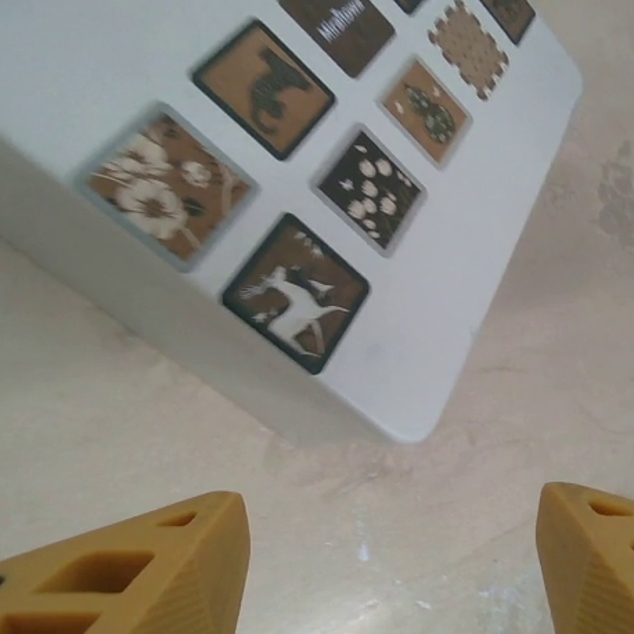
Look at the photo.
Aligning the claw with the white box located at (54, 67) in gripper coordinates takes 8.9 centimeters to the left and 6.8 centimeters up.
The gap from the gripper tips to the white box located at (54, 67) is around 14.2 centimeters.
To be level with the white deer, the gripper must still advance 8.3 centimeters.
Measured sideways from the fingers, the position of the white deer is 2.6 centimeters to the left.
